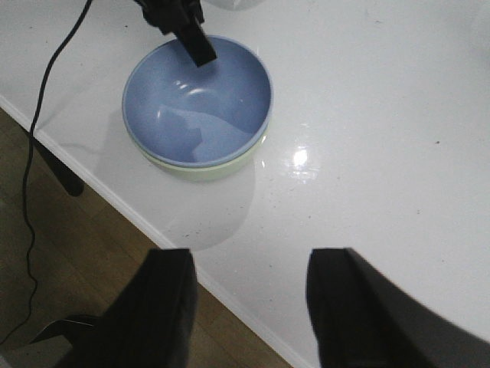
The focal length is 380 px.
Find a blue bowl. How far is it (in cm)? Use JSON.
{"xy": [191, 116], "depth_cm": 39.0}
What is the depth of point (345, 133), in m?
0.409
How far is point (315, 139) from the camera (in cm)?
40.5
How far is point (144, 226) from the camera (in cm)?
35.4
